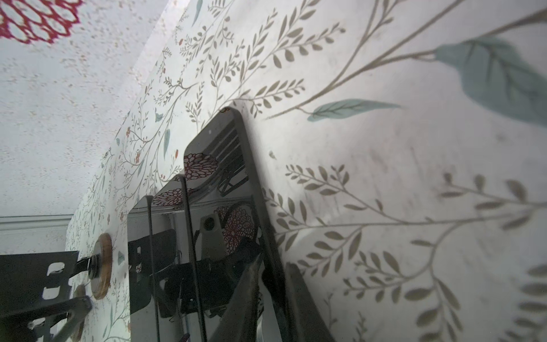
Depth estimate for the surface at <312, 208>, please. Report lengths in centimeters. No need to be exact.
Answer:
10 centimeters
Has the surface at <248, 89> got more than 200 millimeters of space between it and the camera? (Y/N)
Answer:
N
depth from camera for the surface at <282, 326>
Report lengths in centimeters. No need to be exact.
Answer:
9 centimeters
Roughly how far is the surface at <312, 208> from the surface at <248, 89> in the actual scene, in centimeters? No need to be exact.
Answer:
9 centimeters
